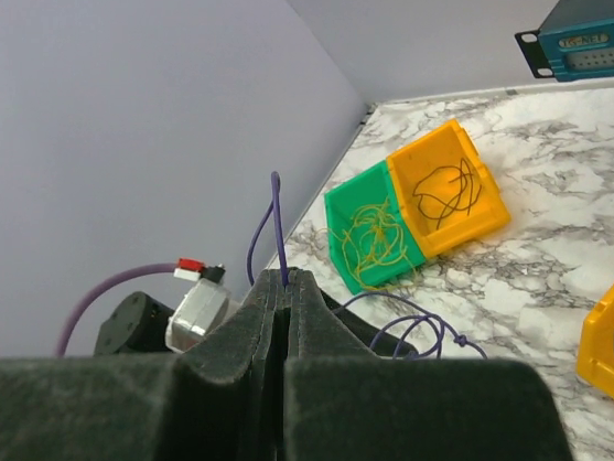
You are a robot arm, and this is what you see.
The spot at (276, 46) sits 857 millimetres from the camera.
The spot at (277, 170) sits 903 millimetres from the camera.
The spot at (170, 189) sits 782 millimetres from the camera.
The spot at (53, 288) sits 698 millimetres from the camera.
The spot at (180, 416) sits 36 millimetres from the camera.
The spot at (307, 401) sits 32 millimetres from the camera.
The spot at (7, 265) sits 655 millimetres from the camera.
The direct distance between the spot at (277, 170) and the spot at (276, 46) works out to 246 millimetres.
